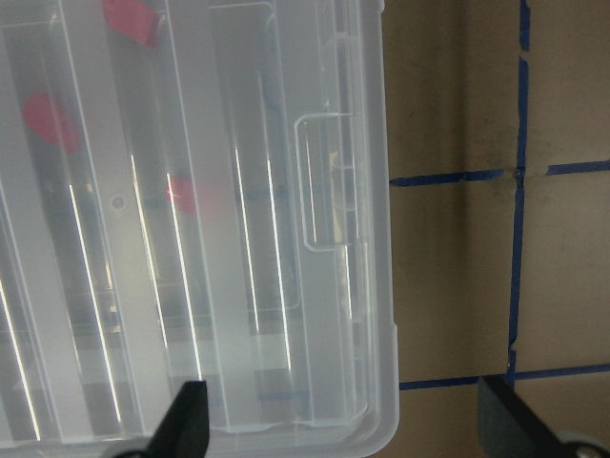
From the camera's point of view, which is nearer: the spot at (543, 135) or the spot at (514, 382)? the spot at (543, 135)
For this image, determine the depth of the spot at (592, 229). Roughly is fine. about 0.48 m
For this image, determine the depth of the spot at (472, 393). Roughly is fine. about 0.52 m
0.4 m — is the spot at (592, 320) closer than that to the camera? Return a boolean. false
